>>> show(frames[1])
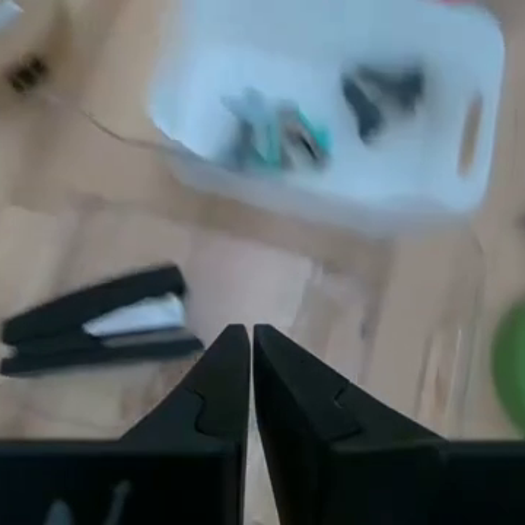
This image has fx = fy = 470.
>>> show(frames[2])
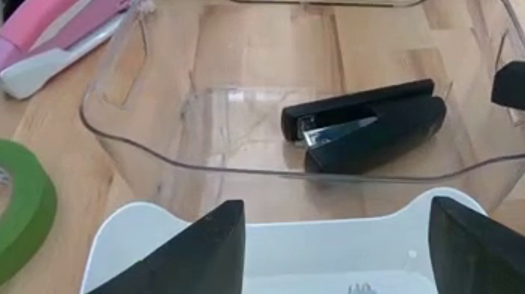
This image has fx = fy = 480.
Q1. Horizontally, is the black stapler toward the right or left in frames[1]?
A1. left

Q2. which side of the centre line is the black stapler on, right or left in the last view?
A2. right

